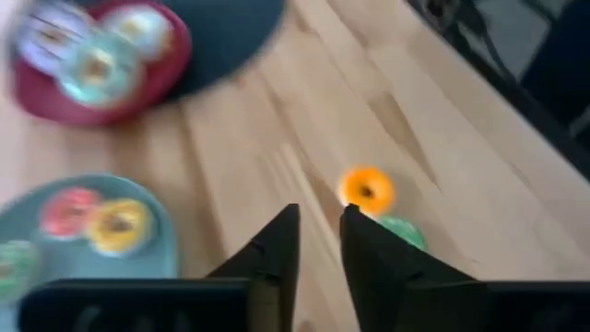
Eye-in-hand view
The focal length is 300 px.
Scanning the photo from left to right, which object comes up first: the tiny orange donut seen at [367, 190] or the small green donut seen at [101, 72]?

The small green donut

For someone facing the lens head-on, which arm, right or left, would have to reach across their body to touch the grey-green plate seen at [70, 261]?

Left

If the tiny orange donut seen at [367, 190] were moved to the other side of the small green donut seen at [101, 72], which way would it travel in the picture, right or left?

Left

